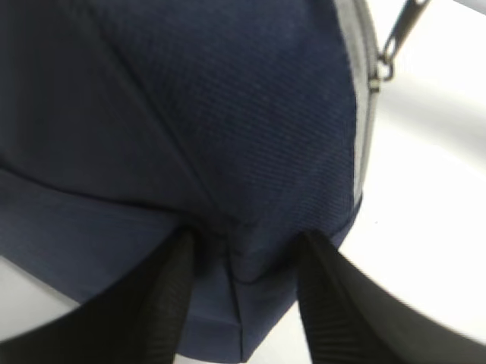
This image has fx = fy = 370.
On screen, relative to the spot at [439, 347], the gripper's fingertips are higher.
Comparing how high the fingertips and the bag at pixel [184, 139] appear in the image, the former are lower.
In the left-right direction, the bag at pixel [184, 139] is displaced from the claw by 0.015 m to the left.
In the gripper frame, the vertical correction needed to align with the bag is 0.050 m up.
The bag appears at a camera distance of 0.082 m.
